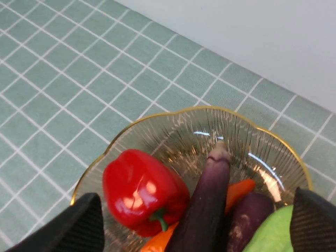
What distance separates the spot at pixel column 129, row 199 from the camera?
10.4 in
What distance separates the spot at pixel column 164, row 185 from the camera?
10.4 in
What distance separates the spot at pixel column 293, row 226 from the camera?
4.4 in
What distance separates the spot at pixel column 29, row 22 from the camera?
19.2 in
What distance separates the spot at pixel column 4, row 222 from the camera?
14.0 in
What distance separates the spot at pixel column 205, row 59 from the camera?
16.7 in
